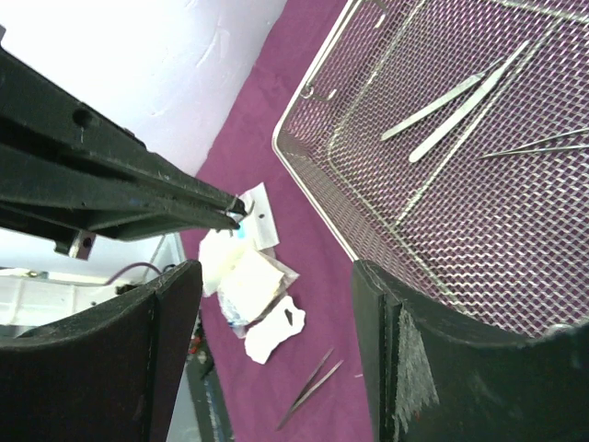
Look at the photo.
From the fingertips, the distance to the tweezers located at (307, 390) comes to 11 in.
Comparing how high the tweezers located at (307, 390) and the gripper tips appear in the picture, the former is lower.
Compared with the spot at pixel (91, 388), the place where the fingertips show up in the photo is higher.
